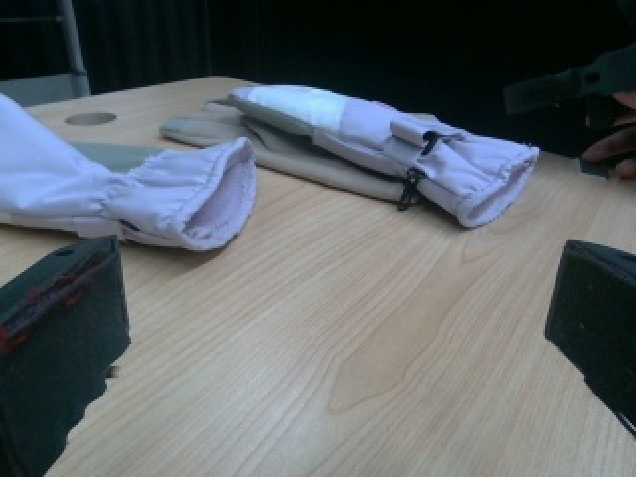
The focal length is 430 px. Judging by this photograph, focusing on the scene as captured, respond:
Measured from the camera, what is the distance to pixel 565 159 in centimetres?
39.8

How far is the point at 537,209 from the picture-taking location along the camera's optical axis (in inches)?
12.08

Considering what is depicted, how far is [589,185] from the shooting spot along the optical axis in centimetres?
34.9

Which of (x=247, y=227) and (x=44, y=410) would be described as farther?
(x=247, y=227)

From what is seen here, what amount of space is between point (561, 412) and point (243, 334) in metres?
0.125

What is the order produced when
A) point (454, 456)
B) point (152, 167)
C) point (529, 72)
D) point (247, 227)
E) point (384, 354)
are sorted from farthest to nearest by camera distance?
point (529, 72)
point (247, 227)
point (152, 167)
point (384, 354)
point (454, 456)

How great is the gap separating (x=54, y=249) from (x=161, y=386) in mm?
121

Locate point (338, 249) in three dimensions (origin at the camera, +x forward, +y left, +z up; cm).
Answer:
(24.7, -1.2, -0.6)

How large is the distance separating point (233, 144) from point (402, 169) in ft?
0.377

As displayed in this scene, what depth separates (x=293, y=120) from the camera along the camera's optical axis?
330 mm

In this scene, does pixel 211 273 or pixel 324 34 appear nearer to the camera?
pixel 211 273

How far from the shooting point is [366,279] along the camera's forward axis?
0.224 meters

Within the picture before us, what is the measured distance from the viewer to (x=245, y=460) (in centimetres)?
13.6

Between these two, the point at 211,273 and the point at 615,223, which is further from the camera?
the point at 615,223

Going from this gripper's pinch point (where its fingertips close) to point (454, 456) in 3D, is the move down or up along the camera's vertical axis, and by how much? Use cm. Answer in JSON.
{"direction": "down", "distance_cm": 6.4}

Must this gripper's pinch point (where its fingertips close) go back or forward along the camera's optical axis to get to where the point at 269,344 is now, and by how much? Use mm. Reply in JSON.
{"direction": "forward", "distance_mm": 66}

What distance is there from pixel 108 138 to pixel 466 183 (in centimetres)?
30.8

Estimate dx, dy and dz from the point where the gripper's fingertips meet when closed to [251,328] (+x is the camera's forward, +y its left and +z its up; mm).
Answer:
(73, 33, -32)

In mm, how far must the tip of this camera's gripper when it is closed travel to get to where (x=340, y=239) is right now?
143

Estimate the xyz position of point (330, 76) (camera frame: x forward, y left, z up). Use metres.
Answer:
(0.647, -0.019, 0.243)

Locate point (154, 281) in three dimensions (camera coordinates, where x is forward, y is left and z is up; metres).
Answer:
(0.211, 0.082, -0.021)

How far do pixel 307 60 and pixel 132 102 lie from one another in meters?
0.293

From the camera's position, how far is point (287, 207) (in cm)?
28.7

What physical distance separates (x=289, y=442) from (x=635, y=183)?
357mm

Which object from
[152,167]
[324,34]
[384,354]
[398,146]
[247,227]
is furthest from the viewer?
[324,34]

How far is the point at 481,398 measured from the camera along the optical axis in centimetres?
16.4

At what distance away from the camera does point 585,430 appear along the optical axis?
6.13 inches
